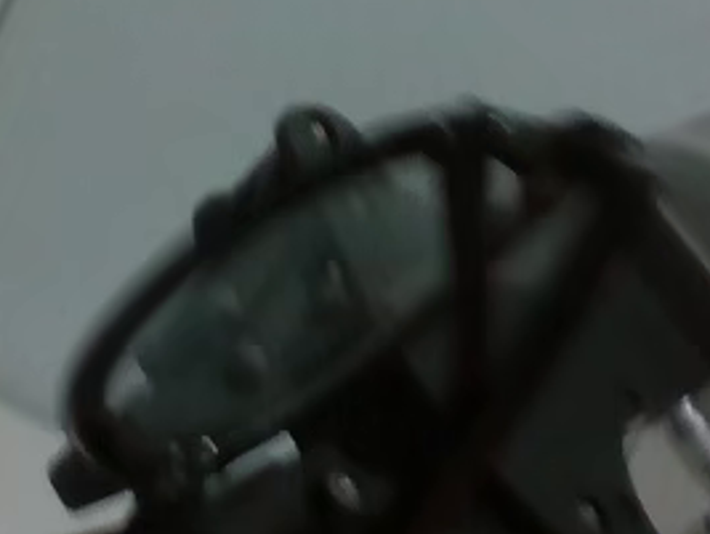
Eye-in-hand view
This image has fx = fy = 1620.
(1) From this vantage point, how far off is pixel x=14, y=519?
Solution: about 66.7 cm
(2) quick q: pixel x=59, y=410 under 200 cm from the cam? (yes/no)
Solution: yes
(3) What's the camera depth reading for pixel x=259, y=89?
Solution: about 81.1 cm
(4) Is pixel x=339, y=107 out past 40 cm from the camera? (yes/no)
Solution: yes
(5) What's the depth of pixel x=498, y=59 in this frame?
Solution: about 78.7 cm
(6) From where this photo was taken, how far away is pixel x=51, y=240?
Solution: about 83.2 cm
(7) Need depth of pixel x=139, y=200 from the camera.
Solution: about 82.4 cm
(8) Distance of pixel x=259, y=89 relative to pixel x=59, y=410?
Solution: about 19.5 cm
